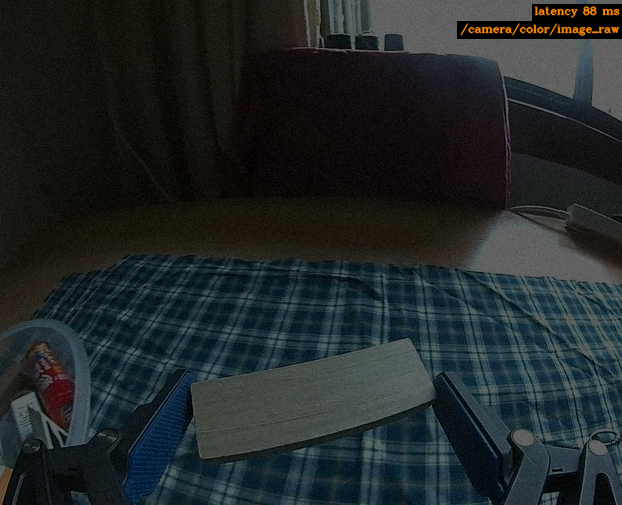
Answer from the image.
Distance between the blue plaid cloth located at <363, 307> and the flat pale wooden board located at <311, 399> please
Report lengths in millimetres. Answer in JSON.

{"value_mm": 135}

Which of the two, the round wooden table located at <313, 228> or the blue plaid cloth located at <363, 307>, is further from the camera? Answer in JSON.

{"value": "round wooden table"}

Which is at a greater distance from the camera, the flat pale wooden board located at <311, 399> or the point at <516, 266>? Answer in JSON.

{"value": "point at <516, 266>"}

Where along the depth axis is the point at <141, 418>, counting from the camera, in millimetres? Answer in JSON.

{"value_mm": 72}

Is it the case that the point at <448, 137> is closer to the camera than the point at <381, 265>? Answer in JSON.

{"value": false}

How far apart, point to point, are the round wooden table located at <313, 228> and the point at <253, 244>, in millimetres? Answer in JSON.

{"value_mm": 68}

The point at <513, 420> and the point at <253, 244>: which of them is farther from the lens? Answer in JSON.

{"value": "point at <253, 244>"}

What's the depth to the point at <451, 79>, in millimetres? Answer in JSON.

{"value_mm": 343}

